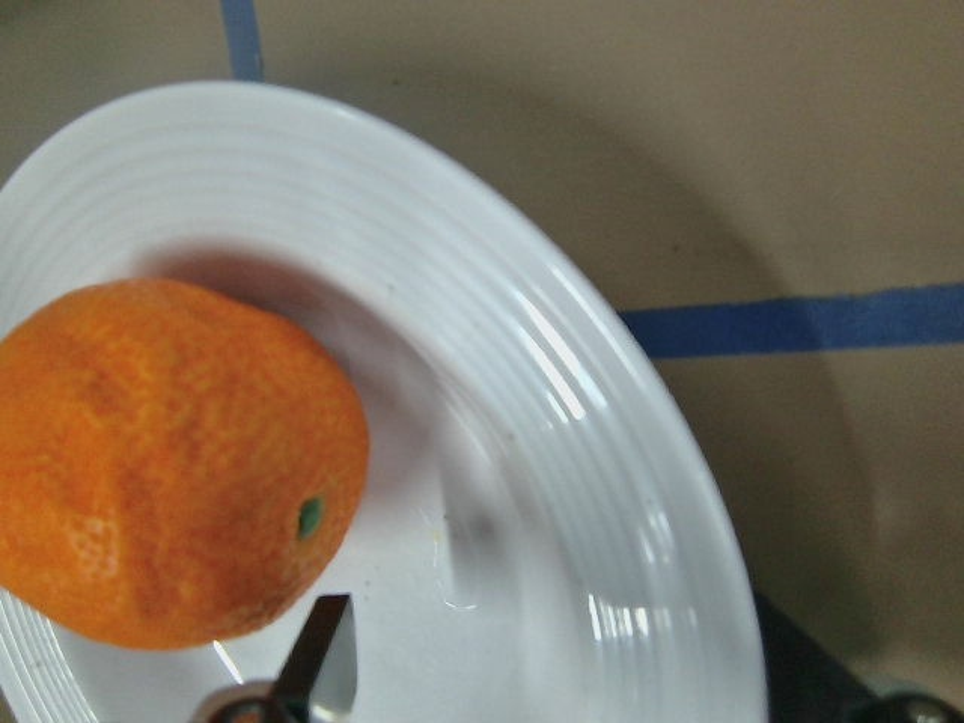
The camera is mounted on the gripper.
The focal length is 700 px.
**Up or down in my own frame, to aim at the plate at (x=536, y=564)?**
up

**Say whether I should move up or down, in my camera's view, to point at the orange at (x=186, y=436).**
up

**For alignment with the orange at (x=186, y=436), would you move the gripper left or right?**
left

